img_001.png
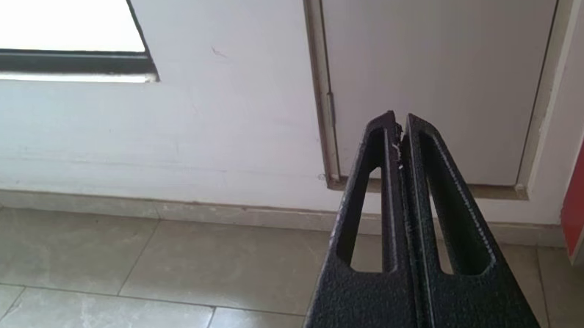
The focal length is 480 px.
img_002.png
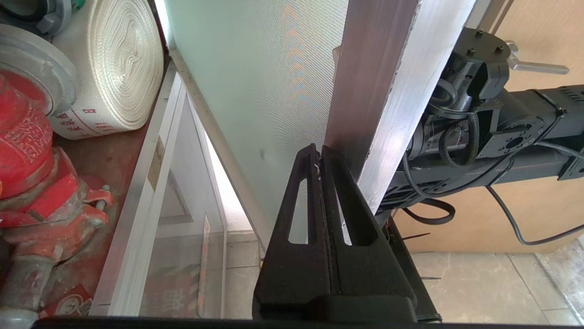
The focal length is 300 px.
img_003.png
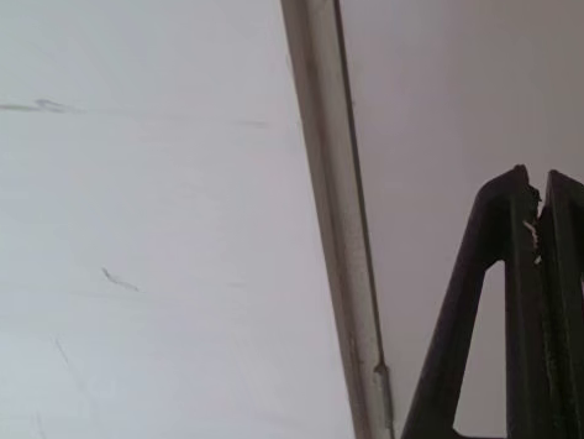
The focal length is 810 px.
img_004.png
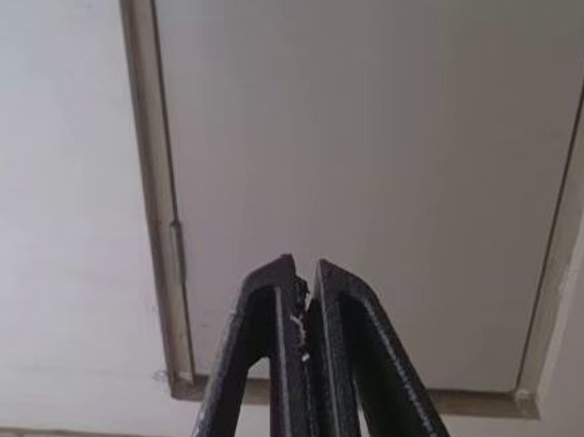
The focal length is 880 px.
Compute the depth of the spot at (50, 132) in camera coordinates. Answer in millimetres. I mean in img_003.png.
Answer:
748 millimeters
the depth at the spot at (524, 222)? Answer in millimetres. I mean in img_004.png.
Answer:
1155 millimeters
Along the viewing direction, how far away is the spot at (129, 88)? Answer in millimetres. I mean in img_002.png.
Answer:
512 millimeters
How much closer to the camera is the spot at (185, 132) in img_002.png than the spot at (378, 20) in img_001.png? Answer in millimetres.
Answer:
341 millimeters
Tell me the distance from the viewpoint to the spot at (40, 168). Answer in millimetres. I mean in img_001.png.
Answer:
1596 millimeters
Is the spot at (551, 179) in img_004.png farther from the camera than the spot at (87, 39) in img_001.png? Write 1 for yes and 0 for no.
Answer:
0
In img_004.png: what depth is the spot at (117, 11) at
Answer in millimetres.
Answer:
1005 millimeters
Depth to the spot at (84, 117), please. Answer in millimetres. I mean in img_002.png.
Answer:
440 millimeters
